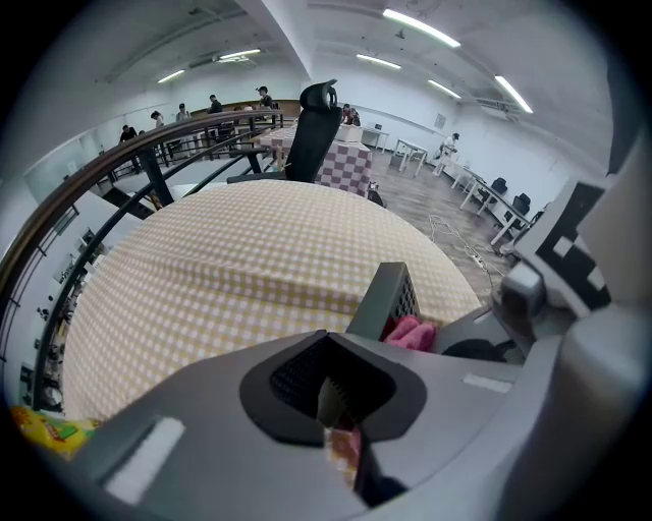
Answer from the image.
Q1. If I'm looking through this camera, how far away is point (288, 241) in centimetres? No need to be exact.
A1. 30 cm.

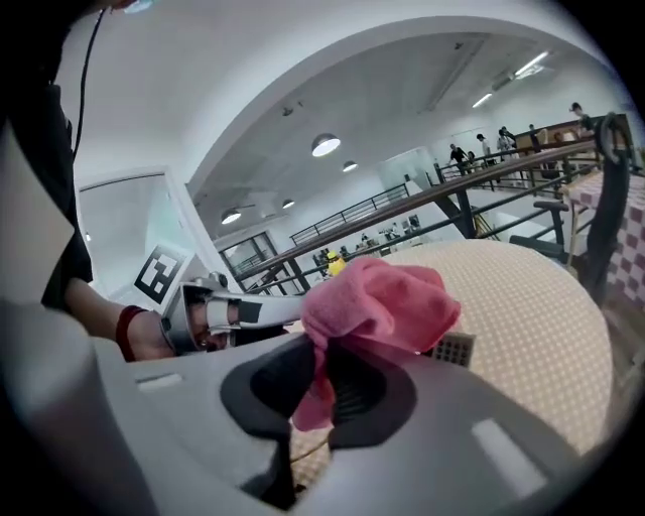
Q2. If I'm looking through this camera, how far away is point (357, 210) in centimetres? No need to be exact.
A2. 670 cm.

